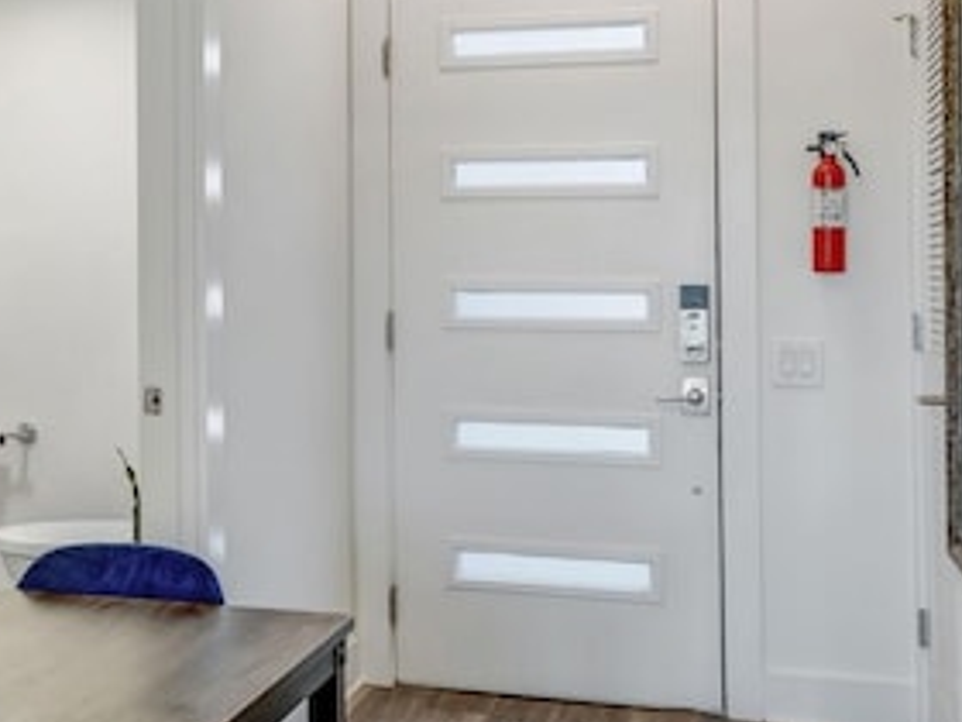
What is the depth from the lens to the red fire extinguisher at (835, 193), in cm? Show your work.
Edge pixels: (832, 128), (835, 274)
Actual span across the line of sight ≈ 38.7 cm
Span in pixels = √((835 − 832)² + (274 − 128)²) = 146 px
Focal length ≈ 1350 px
Distance = focal length × actual span / span in pixels = 1350 × 38.7 / 146 = 357.8 cm
